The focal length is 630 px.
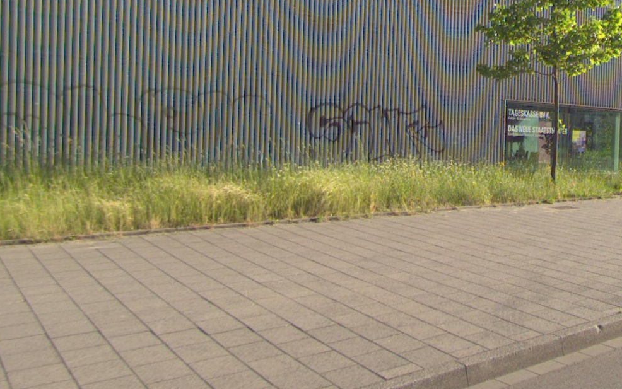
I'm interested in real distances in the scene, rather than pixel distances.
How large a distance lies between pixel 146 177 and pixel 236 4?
806 centimetres

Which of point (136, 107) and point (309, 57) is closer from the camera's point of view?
point (136, 107)

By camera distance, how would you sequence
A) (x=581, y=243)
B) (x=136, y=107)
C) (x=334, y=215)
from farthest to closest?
(x=136, y=107) > (x=334, y=215) > (x=581, y=243)

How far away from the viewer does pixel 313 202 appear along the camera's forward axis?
392 inches

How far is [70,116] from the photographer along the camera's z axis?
1543 cm

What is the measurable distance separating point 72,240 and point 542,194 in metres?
9.01

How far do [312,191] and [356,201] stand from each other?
0.78m

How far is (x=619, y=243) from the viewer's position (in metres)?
7.94

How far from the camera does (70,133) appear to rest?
50.7 feet

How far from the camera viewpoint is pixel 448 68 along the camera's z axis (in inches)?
785

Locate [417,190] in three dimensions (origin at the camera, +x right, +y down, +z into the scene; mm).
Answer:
(1944, -74, 11366)

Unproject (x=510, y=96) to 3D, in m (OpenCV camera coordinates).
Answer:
(7.00, -3.30, 21.20)

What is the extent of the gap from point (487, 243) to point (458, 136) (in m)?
13.1

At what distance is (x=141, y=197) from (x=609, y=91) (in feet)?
67.5

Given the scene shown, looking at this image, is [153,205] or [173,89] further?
[173,89]

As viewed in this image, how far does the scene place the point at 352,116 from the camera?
1862cm

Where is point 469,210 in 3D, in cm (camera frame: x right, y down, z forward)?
(277, 28, 1071)

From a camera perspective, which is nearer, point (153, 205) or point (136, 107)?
point (153, 205)

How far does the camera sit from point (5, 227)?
8.00 m

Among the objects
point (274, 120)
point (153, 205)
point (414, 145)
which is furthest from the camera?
point (414, 145)

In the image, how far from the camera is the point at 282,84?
17.6m

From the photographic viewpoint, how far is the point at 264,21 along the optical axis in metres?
17.1

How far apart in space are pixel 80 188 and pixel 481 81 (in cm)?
1443
